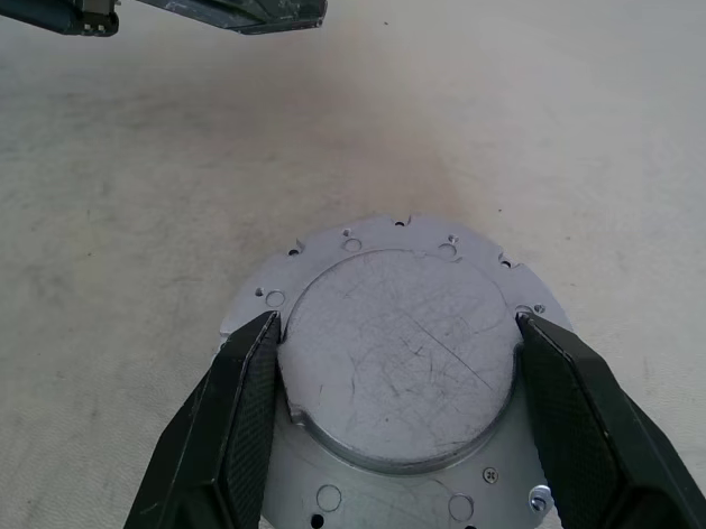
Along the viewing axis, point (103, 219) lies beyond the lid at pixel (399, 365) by 7cm.
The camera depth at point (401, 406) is 9cm.
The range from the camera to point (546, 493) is 8cm.
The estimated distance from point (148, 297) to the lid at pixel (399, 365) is 9cm.
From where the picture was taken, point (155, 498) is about 6cm away.
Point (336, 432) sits 9cm from the camera.
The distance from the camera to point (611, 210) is 17cm.
